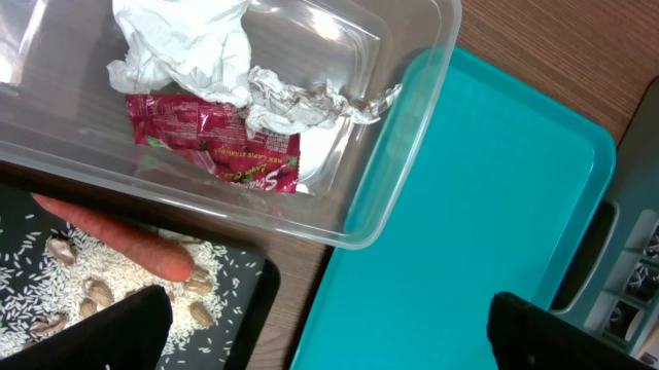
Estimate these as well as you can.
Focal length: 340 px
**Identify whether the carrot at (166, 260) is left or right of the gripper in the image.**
Left.

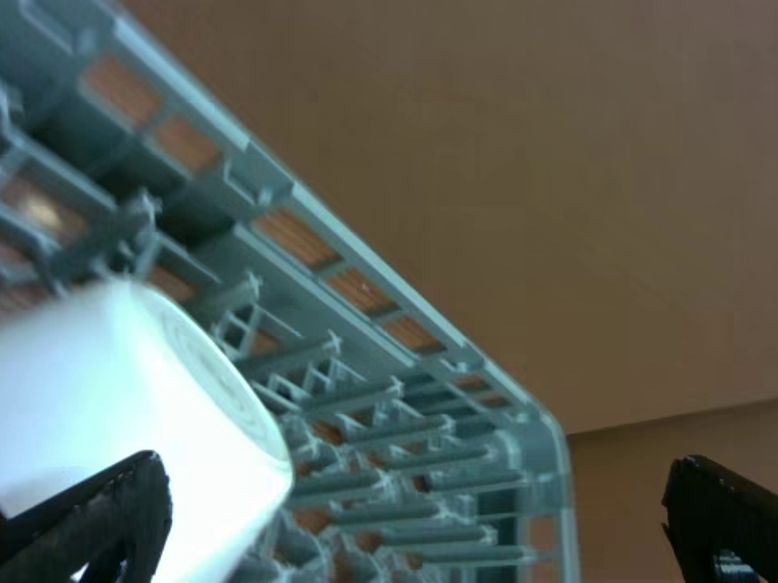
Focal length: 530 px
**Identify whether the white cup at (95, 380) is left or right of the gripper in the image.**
Left.

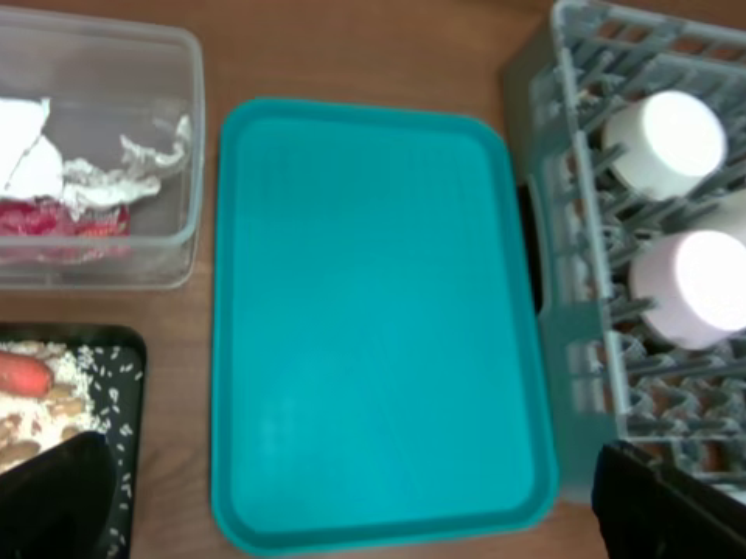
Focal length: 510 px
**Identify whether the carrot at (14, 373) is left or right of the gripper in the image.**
Left.

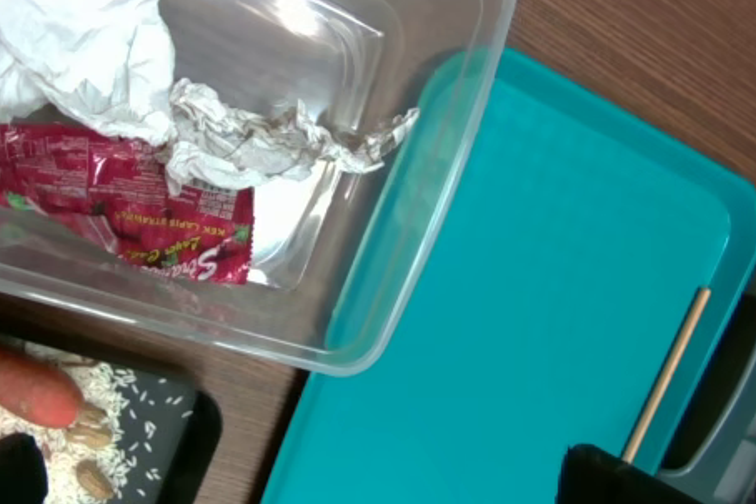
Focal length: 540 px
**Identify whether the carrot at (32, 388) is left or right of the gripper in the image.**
Left.

